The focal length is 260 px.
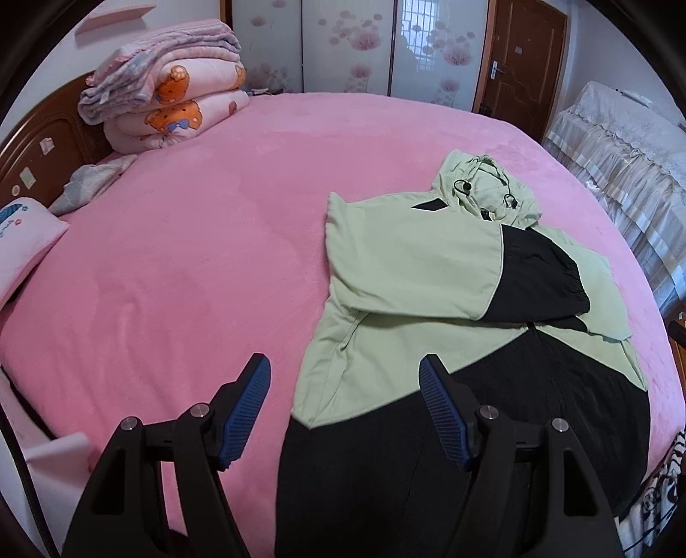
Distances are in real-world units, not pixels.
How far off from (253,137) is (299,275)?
24.15 inches

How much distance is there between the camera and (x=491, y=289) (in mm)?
305

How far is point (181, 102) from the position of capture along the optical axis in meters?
0.67

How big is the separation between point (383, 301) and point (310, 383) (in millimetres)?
118

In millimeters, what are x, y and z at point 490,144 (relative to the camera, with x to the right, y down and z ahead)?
(547, -535, 745)

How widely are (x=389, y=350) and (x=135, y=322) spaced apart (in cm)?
31.7

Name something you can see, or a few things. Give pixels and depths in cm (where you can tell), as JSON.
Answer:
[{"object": "pillow", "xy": [21, 245]}, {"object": "wooden headboard", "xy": [39, 150]}, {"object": "pink bed", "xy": [194, 257], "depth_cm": 34.9}]

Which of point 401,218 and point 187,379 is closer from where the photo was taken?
point 187,379

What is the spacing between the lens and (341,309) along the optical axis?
0.891 ft

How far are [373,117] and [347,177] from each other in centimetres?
55.6

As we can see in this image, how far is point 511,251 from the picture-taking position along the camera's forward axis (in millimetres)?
348

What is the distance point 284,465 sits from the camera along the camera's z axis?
7.15 inches

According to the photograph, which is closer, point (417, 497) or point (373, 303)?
point (417, 497)

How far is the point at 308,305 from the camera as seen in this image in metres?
0.30

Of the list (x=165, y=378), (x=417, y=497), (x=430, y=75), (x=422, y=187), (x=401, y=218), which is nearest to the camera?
(x=417, y=497)

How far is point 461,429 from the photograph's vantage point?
2.58 inches

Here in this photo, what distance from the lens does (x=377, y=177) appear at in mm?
499

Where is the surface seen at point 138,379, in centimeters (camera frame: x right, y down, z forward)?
(-22.9, 10.0, 22.0)
